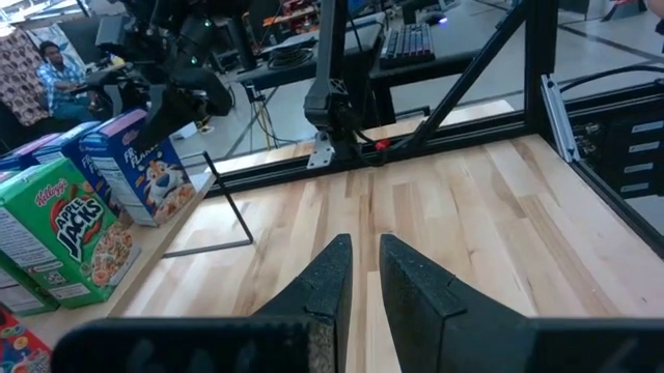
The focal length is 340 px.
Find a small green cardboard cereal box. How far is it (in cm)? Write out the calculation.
Position in the image: (65, 241)
Edges: (13, 177), (109, 296)
Size in the image = √((109 − 13)² + (296 − 177)²) = 153 px
Real size ≈ 12.9 cm
Distance = focal length × real size ÷ size in the image = 340 × 12.9 ÷ 153 = 28.7 cm
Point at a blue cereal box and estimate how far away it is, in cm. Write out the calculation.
Position in the image: (146, 176)
Edges: (109, 121), (175, 213)
Size in the image = √((175 − 109)² + (213 − 121)²) = 113 px
Real size ≈ 12.6 cm
Distance = focal length × real size ÷ size in the image = 340 × 12.6 ÷ 113 = 37.9 cm
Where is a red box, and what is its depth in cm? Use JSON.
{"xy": [26, 352], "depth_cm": 24.6}
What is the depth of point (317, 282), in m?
0.072
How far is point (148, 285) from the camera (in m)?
0.555
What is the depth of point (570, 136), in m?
0.527
